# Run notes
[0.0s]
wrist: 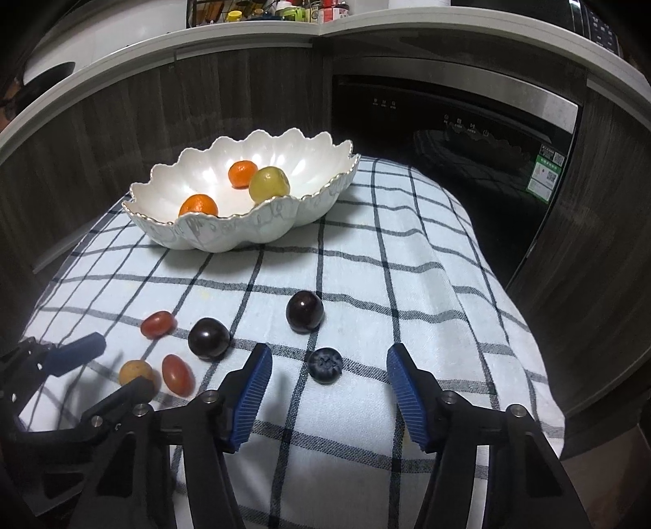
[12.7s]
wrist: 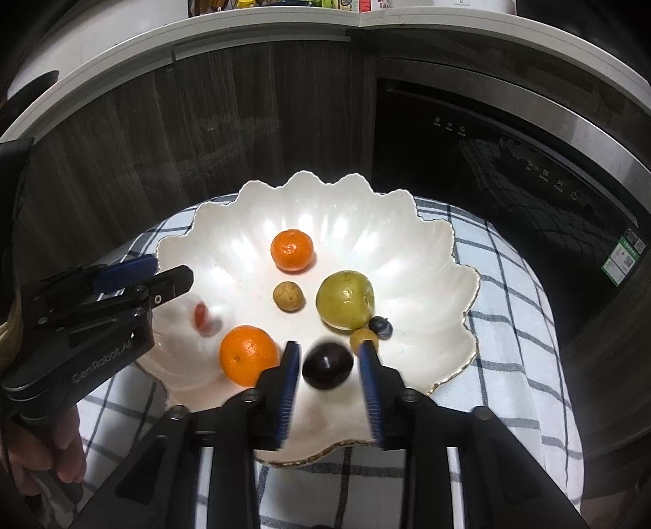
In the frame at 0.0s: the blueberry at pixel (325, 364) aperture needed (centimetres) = 2
